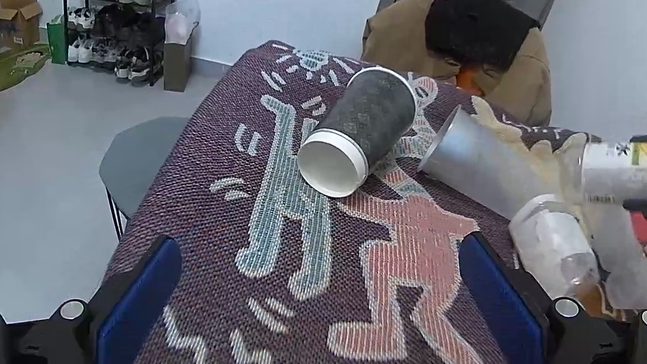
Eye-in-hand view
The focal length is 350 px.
(1) the move from the dark speckled cup at <376, 107> to the patterned cloth at <320, 362> in camera left/right, up/down, forward/back?
Solution: Left by 0.055 metres, down by 0.173 metres, back by 0.140 metres.
(2) Fingers open to 0.09 metres. Is the dark speckled cup too wide for them? Reply YES or NO.
Solution: NO.
